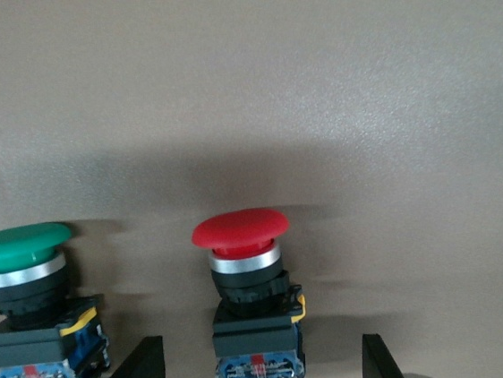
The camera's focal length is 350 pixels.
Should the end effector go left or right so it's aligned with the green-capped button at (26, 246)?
left

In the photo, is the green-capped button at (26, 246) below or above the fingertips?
above

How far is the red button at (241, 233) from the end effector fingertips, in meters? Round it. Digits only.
0.06

